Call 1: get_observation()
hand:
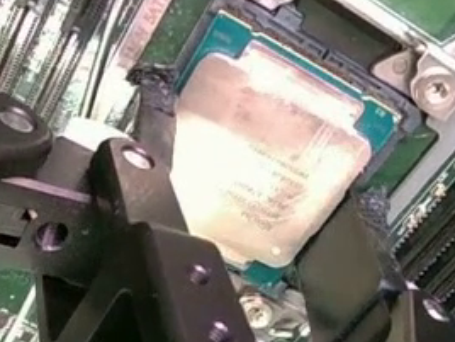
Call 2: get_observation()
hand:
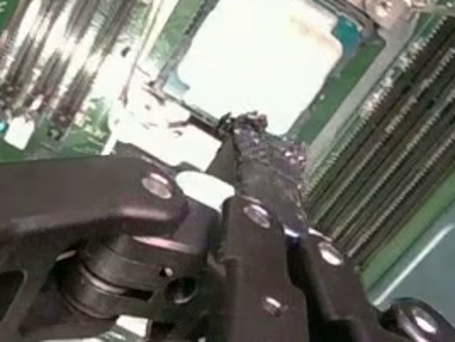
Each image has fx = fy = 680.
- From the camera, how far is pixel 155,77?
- 23.1 centimeters
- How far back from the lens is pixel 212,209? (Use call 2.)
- 12.7 centimeters
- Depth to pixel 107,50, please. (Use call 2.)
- 22.8 centimeters
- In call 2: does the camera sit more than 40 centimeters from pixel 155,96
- no
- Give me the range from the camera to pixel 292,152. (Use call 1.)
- 14.6 centimeters
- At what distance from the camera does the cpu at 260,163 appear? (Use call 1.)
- 14.8 centimeters
